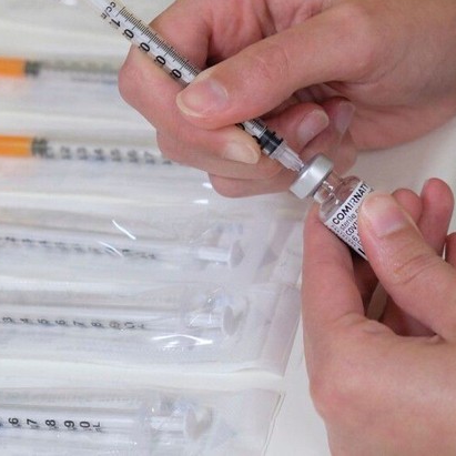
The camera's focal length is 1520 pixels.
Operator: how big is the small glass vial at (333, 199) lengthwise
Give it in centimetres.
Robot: 3.4 centimetres
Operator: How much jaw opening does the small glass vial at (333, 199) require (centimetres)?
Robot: 1.5 centimetres
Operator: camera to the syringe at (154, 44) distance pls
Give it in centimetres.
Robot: 47.9 centimetres
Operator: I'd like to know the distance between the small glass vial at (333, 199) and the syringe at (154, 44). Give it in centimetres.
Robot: 7.6 centimetres
